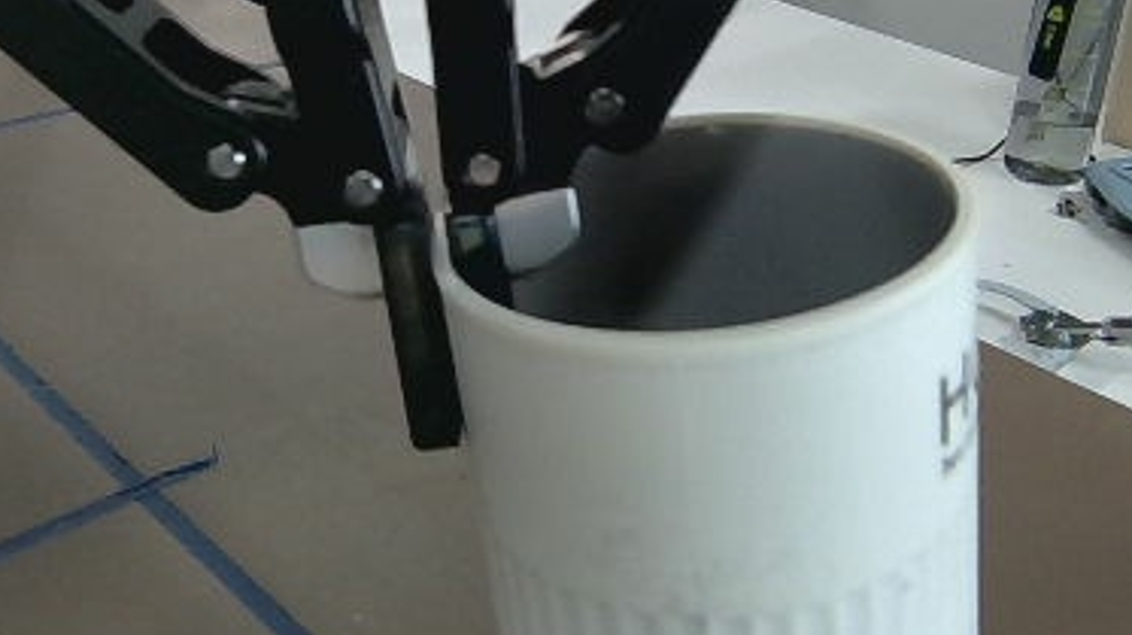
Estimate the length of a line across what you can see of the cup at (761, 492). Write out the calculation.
Real size ≈ 7.6 cm
Opposite edges: (477, 492), (975, 492)
Apparent size = 975 − 477 = 498 px
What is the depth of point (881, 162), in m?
0.230
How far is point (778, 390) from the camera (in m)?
0.183
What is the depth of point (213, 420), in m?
0.637
